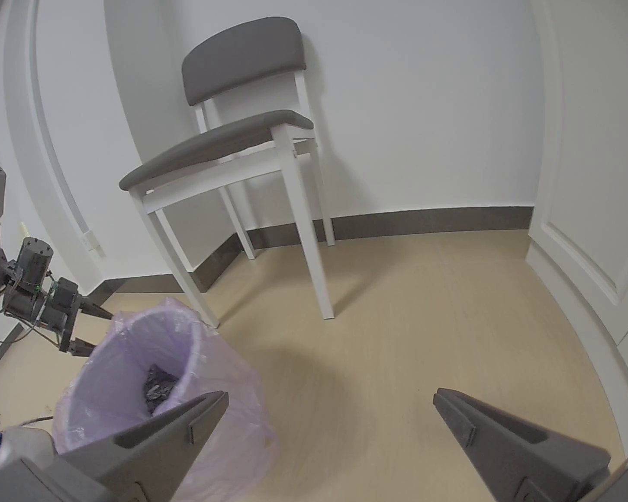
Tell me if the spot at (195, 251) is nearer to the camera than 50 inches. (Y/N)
Y

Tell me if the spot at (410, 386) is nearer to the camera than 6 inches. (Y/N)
N

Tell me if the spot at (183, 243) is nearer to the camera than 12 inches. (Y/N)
N

